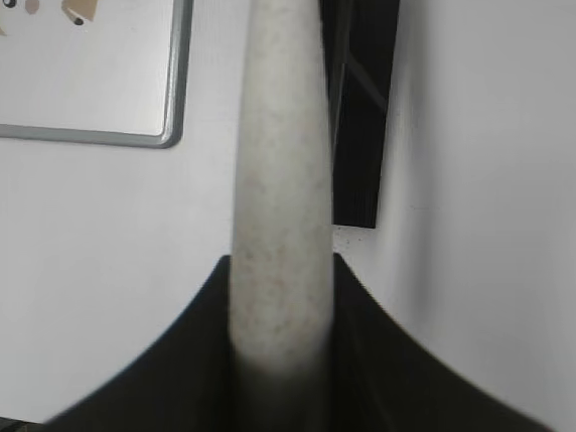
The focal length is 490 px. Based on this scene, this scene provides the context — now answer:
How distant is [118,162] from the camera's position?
0.340 m

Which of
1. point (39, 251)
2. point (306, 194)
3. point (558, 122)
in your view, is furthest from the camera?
point (39, 251)

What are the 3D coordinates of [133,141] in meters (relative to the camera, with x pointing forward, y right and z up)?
(0.332, -0.104, 0.050)

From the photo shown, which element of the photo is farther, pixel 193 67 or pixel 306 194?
pixel 193 67

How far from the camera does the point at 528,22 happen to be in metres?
0.309

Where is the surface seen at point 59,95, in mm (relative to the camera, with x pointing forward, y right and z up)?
(337, -156, 83)

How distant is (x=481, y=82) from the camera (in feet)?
1.028

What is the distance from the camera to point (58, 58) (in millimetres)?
336

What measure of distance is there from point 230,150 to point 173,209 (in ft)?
0.184

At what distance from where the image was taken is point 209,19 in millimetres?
331

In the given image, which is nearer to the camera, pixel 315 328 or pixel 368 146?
pixel 315 328

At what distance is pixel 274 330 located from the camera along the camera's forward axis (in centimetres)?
8.9

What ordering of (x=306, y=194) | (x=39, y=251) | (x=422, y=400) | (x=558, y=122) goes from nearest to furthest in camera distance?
1. (x=422, y=400)
2. (x=306, y=194)
3. (x=558, y=122)
4. (x=39, y=251)

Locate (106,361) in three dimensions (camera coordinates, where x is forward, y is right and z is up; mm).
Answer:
(348, -125, -99)

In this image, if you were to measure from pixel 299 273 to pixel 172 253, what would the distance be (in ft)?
0.862

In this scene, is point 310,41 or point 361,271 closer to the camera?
point 310,41

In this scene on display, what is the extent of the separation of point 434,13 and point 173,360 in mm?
303

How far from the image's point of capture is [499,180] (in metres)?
0.315

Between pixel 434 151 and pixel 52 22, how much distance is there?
0.272m

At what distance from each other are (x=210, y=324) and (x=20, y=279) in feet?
1.029

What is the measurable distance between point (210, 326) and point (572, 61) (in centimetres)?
31.2

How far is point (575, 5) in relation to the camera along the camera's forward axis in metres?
0.305

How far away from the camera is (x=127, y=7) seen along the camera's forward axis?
32.9 centimetres
